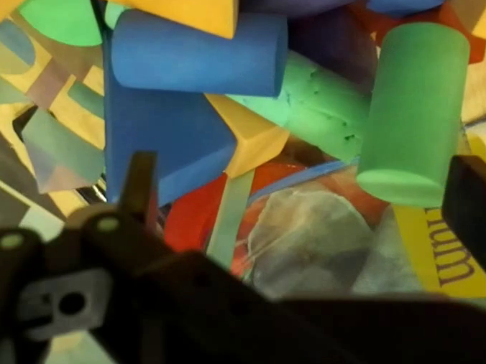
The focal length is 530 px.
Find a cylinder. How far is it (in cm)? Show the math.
Position in the image: (415, 109)
Edge pixels: (397, 204), (433, 23)
Size in pixels = √((433 - 397)² + (204 - 23)²) = 185 px
Physical size ≈ 8.1 cm
Depth = focal length × physical size / size in pixels = 530 × 8.1 / 185 = 23.2 cm
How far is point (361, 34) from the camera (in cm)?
29.5
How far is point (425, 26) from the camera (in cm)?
23.2
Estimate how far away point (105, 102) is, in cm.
29.3
